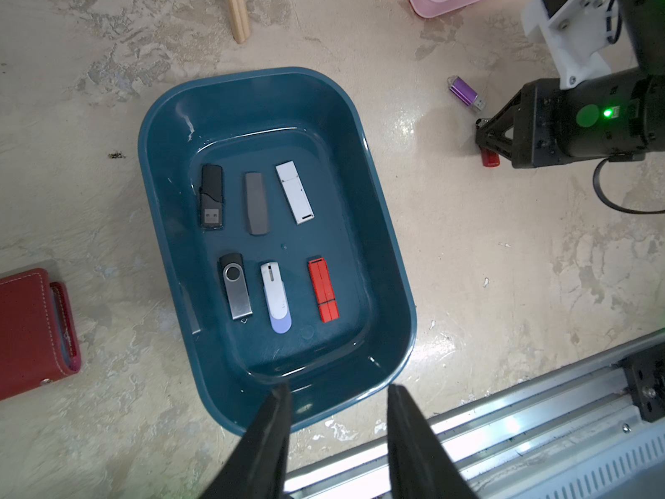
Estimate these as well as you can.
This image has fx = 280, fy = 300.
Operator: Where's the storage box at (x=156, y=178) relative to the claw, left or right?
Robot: Left
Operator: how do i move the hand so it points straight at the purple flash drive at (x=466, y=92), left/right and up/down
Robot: Right: 14.6 centimetres and up: 8.4 centimetres
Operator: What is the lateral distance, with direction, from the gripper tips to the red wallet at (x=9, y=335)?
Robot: Left: 23.6 centimetres
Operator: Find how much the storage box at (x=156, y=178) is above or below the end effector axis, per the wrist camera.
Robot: Up: 3.5 centimetres
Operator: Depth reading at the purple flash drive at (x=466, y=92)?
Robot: Roughly 33.3 centimetres
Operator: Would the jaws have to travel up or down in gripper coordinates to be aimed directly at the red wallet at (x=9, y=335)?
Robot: Down
